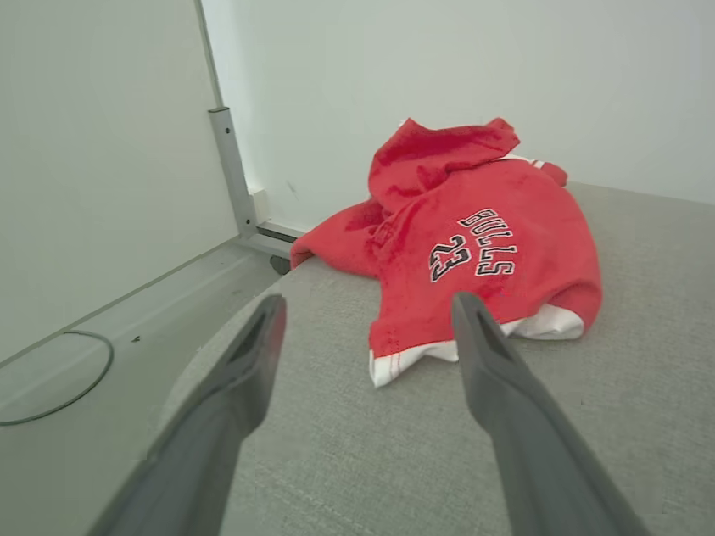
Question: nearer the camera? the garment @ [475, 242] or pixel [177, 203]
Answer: the garment @ [475, 242]

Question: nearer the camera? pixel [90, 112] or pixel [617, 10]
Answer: pixel [617, 10]

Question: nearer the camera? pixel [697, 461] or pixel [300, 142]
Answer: pixel [697, 461]

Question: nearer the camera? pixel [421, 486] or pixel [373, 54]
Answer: pixel [421, 486]

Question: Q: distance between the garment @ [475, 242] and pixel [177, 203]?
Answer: ~79.3 cm

